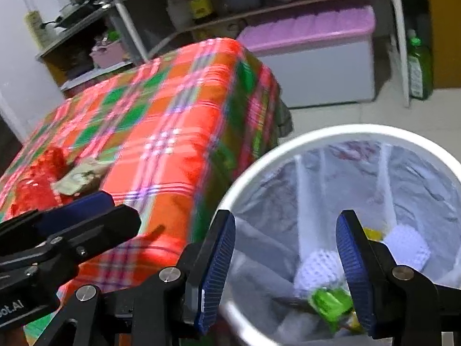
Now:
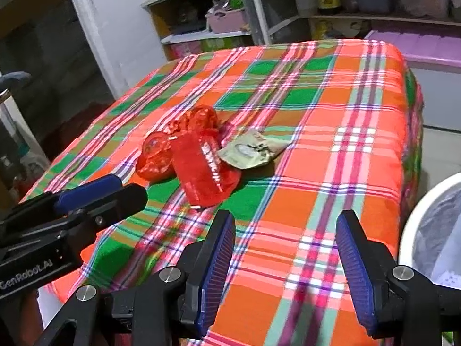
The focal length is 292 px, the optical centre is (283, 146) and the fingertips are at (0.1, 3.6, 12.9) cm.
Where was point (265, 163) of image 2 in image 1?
[86, 185]
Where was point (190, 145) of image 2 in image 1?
[43, 185]
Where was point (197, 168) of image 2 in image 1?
[48, 203]
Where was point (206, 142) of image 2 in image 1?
[55, 179]
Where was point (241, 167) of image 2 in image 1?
[70, 194]
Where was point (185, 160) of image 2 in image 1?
[39, 199]
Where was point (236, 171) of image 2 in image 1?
[69, 198]
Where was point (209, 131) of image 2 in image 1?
[57, 168]
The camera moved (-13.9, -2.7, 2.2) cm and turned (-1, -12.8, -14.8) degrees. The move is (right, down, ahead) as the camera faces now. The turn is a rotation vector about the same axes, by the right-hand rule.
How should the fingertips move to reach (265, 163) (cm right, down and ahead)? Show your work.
Match in image 1: (86, 185)
Lens distortion: too large to triangulate
Depth ≈ 29.4 cm
Right of the camera = (x - centre x) · depth / focal length = (265 - 283) · 29.4 / 292 = -1.8 cm
Down from the camera = (y - centre y) · depth / focal length = (163 - 146) · 29.4 / 292 = 1.7 cm
From the fingertips = (right, down, depth) - fingertips = (-1.8, 1.7, 29.4) - (0.1, 3.6, 12.9) = (-1.9, -1.9, 16.5) cm
Is that point where the fingertips would close? no
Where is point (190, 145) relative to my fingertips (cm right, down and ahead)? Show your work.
Match in image 1: (43, 185)
Lens distortion: too large to triangulate
Depth ≈ 32.0 cm
Right of the camera ≈ -10.6 cm
Down from the camera ≈ -0.1 cm
From the fingertips = (right, down, depth) - fingertips = (-10.6, -0.1, 32.0) - (0.1, 3.6, 12.9) = (-10.7, -3.7, 19.1) cm
Is that point where the fingertips would close? no
